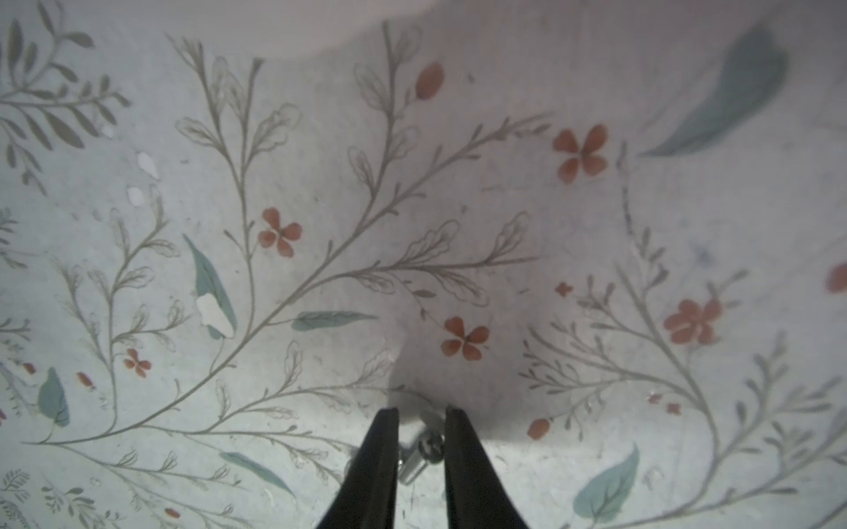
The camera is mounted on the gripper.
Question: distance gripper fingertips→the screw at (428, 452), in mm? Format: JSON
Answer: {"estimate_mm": 15}

